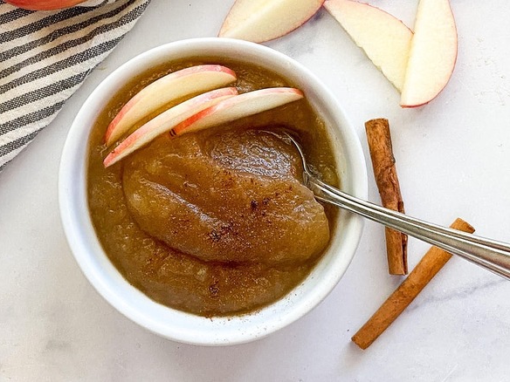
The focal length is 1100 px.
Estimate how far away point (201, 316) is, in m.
0.515
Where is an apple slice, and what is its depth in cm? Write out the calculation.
Pixel: (166, 122)
Opposite edges: (103, 160), (234, 87)
Size in pixels = sqrt((234 - 103)^2 + (160 - 87)^2) = 150 px
Physical size ≈ 6.7 cm
Depth = focal length * physical size / size in pixels = 1100 * 6.7 / 150 = 49.1 cm
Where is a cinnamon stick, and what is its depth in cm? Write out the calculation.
Pixel: (388, 189)
Opposite edges: (377, 119), (400, 273)
Size in pixels = sqrt((400 - 377)^2 + (273 - 119)^2) = 156 px
Physical size ≈ 7.7 cm
Depth = focal length * physical size / size in pixels = 1100 * 7.7 / 156 = 54.3 cm
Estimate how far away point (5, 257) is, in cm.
56.2
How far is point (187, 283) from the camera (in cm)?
50.5
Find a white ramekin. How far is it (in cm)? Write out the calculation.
Pixel: (168, 315)
Opposite edges: (82, 270), (352, 129)
Size in pixels = sqrt((352 - 82)^2 + (270 - 129)^2) = 305 px
Physical size ≈ 14.0 cm
Depth = focal length * physical size / size in pixels = 1100 * 14.0 / 305 = 50.5 cm
